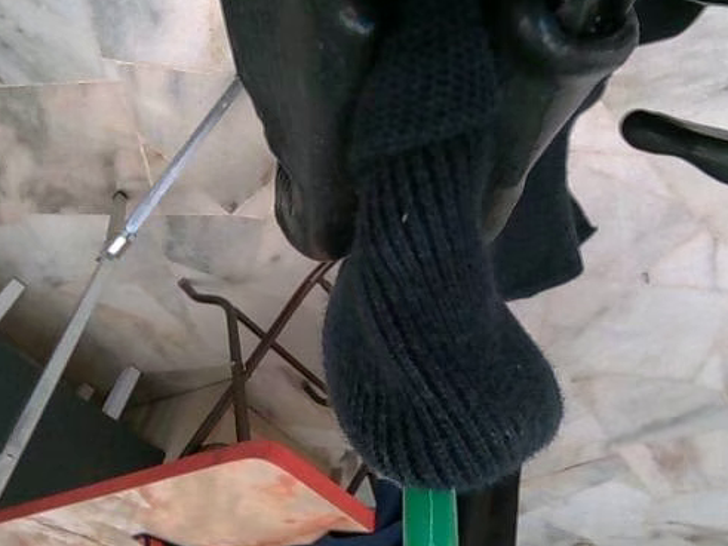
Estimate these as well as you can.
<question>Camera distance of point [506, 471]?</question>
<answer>The distance between the lens and point [506, 471] is 0.060 m.</answer>
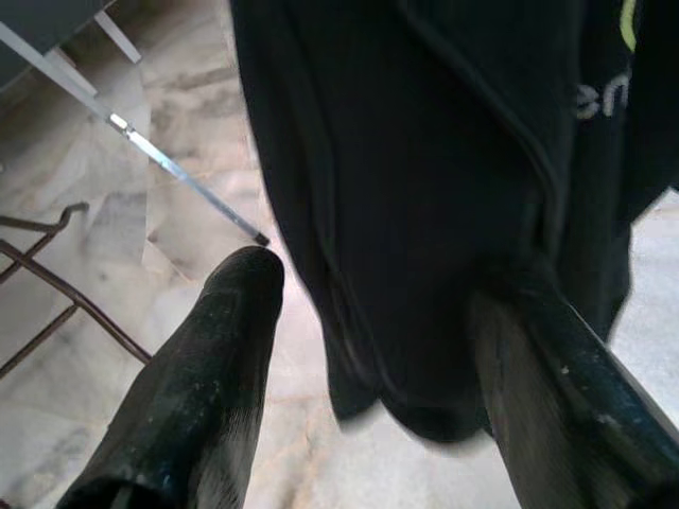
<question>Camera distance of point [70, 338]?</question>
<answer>The distance between the lens and point [70, 338] is 0.979 m.</answer>
